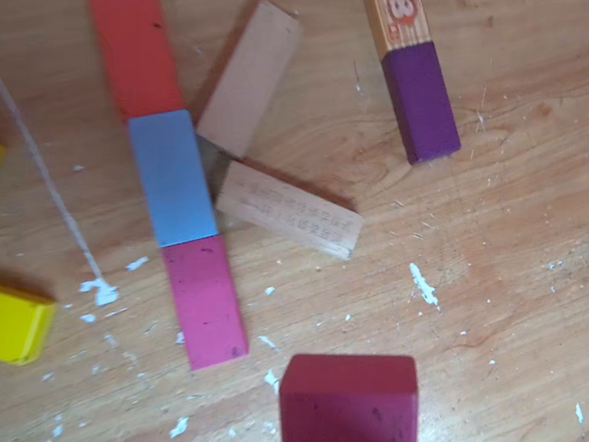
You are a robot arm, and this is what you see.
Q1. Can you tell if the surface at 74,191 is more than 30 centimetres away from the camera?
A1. No

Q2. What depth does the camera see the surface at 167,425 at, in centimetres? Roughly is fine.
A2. About 22 centimetres

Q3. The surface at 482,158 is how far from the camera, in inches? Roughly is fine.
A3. About 9 inches

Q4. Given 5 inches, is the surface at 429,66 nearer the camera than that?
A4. No

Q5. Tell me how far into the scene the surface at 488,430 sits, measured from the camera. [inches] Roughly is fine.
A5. About 9 inches

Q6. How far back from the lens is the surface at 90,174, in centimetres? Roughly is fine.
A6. About 22 centimetres

